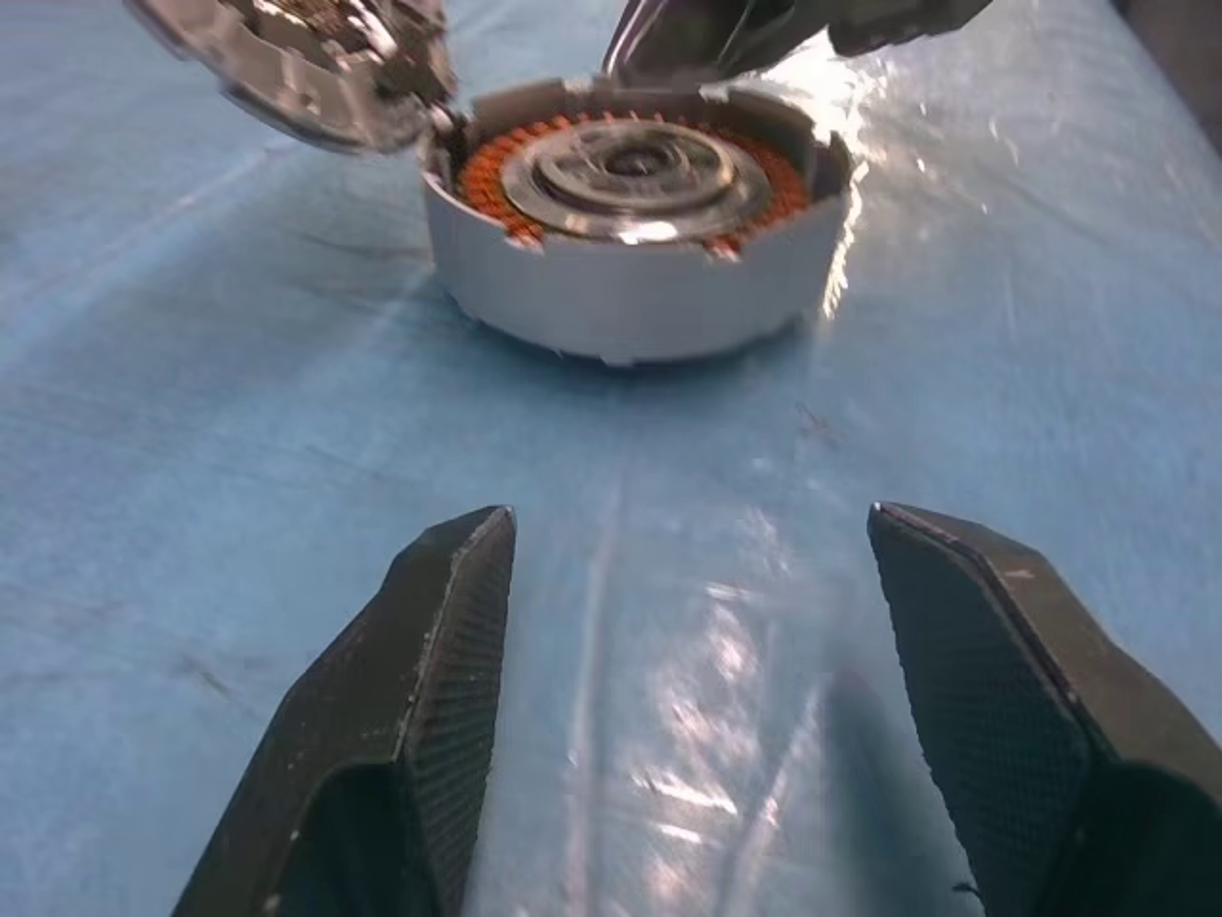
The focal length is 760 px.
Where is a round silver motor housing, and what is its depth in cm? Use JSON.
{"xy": [613, 300], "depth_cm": 13.7}
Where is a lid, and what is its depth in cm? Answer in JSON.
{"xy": [346, 75], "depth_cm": 15.0}
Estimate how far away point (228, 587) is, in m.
0.117
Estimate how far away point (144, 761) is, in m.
0.098
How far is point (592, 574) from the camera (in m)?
0.121
